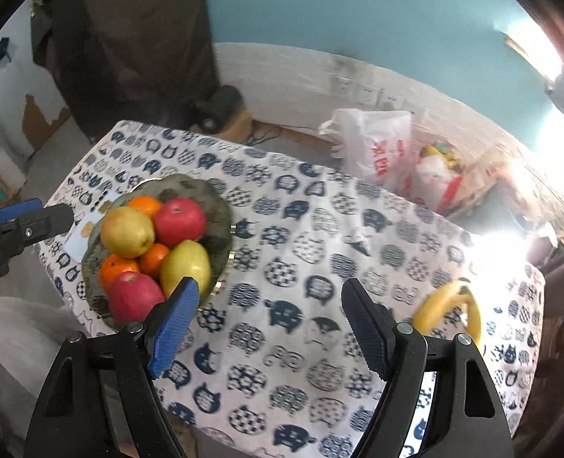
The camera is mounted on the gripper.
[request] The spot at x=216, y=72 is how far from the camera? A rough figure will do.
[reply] 80 centimeters
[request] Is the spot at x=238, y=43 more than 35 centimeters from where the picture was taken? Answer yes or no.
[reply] yes
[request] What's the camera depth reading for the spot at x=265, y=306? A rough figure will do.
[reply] 25 centimeters
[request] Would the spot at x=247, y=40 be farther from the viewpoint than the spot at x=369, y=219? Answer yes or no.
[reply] yes
